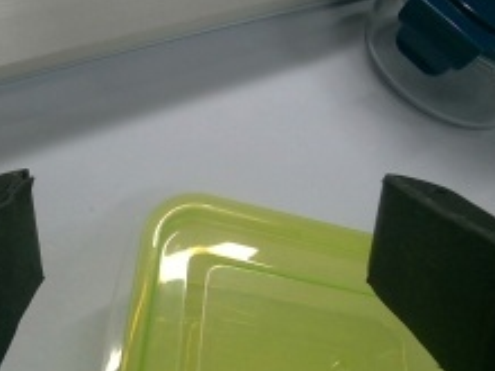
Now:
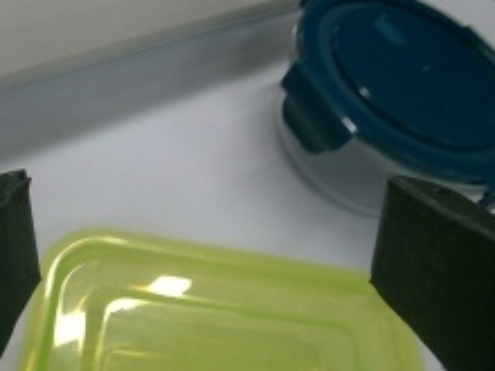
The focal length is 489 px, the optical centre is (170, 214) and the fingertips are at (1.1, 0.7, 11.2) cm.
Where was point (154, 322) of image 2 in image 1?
[245, 293]
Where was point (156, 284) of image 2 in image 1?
[246, 253]
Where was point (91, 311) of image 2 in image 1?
[189, 279]
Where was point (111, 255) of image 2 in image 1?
[205, 221]
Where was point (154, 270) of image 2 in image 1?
[244, 239]
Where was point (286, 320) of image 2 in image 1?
[368, 296]
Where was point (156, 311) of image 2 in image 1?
[247, 281]
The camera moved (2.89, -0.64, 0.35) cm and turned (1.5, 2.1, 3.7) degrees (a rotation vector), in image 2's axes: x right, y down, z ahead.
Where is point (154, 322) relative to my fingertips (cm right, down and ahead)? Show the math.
Match in image 1: (245, 293)
Lens distortion: small
Corrected for the turn = (245, 293) rotated by (-1.5, -2.1, -3.7) degrees = (232, 301)
Disparity in x = 232 - 154 = 78 px
Pixels from centre = 232 - 170 = 62 px
Depth = (focal length · move right - pixels from centre · move ahead) / disparity = (489 · 2.89 - 62 · 0.35) / 78 = (1413.21 - 21.7) / 78 = 1391.51 / 78 = 17.8 cm
Right of the camera = (x - centre x) · depth / focal length = (154 - 170) · 17.8 / 489 = -0.6 cm
Down from the camera = (y - centre y) · depth / focal length = (322 - 214) · 17.8 / 489 = 3.9 cm
From the fingertips = (right, down, depth) - fingertips = (-0.6, 3.9, 17.8) - (1.1, 0.7, 11.2) = (-1.7, 3.2, 6.6) cm
Between the fingers? no
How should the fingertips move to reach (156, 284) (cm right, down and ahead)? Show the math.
Match in image 1: (246, 253)
Lens distortion: small
Corrected for the turn = (246, 253) rotated by (-1.5, -2.1, -3.7) degrees = (231, 261)
Disparity in x = 231 - 156 = 75 px
Pixels from centre = 231 - 170 = 61 px
Depth = (focal length · move right - pixels from centre · move ahead) / disparity = (489 · 2.89 - 61 · 0.35) / 75 = (1413.21 - 21.35) / 75 = 1391.86 / 75 = 18.6 cm
Right of the camera = (x - centre x) · depth / focal length = (156 - 170) · 18.6 / 489 = -0.5 cm
Down from the camera = (y - centre y) · depth / focal length = (284 - 214) · 18.6 / 489 = 2.7 cm
From the fingertips = (right, down, depth) - fingertips = (-0.5, 2.7, 18.6) - (1.1, 0.7, 11.2) = (-1.6, 2.0, 7.4) cm
Between the fingers? no
